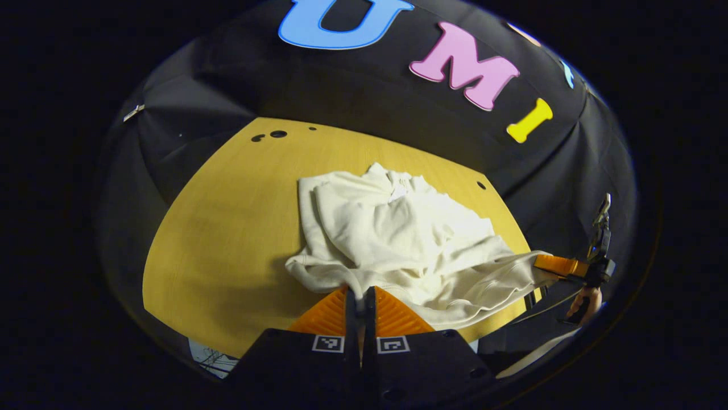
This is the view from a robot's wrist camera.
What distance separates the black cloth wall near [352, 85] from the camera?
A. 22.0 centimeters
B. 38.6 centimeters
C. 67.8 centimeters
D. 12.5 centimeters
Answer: B
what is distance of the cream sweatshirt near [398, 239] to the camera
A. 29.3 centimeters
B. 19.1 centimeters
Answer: A
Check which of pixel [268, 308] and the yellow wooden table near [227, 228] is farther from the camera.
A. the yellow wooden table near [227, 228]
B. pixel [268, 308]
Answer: A
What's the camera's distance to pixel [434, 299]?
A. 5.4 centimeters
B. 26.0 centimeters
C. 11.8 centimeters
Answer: B
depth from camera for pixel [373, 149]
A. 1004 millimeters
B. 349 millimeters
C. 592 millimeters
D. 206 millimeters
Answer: C
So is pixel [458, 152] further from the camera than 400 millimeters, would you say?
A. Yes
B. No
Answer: A
